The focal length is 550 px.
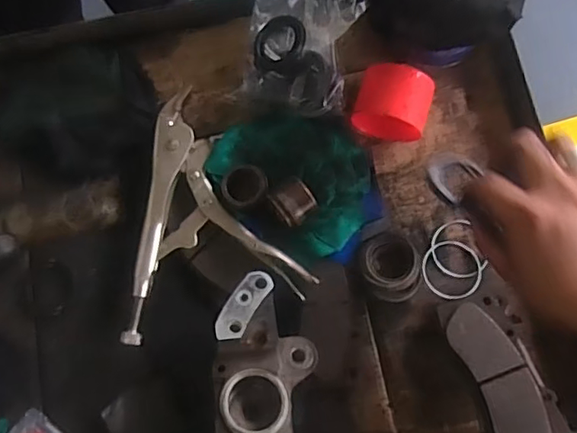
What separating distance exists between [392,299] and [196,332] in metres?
0.179

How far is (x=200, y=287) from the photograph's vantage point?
50.2 cm

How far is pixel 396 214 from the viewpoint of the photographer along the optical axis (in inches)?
20.16

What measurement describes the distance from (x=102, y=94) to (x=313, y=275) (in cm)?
27.2

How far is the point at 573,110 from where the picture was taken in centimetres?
141.2

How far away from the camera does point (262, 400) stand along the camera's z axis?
460 millimetres

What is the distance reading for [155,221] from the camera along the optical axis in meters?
0.492

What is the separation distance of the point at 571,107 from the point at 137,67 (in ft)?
4.092

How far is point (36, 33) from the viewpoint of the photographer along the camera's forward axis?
1.822 feet

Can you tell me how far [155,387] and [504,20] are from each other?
426mm

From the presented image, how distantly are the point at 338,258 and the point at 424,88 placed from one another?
168 millimetres

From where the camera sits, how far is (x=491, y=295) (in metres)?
0.488

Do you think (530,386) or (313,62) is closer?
(530,386)

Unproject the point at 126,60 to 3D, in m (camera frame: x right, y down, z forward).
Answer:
(-0.164, -0.158, 0.553)

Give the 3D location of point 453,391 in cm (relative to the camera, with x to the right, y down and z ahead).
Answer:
(14.3, 15.1, 47.7)

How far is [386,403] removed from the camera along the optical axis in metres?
0.482

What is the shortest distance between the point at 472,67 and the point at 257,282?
11.71 inches

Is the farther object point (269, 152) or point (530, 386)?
point (269, 152)

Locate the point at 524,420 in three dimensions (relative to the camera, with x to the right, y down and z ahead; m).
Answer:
(0.185, 0.160, 0.433)

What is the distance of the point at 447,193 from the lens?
1.354 feet
